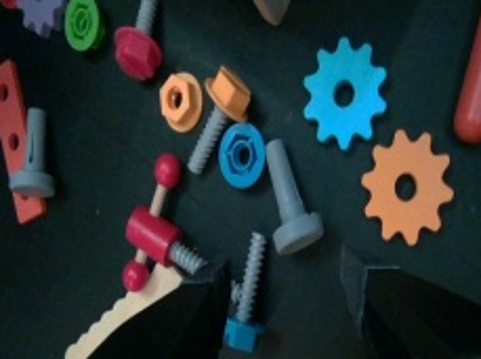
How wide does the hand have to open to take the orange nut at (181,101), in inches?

1.2 inches.

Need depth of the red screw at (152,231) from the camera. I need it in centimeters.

24.2 centimeters.

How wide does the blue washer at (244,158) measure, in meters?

0.033 meters.

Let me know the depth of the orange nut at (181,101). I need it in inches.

10.1 inches.

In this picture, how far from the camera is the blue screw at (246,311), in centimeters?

22.4 centimeters.

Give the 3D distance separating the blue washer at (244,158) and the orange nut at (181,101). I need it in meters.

0.065 meters.

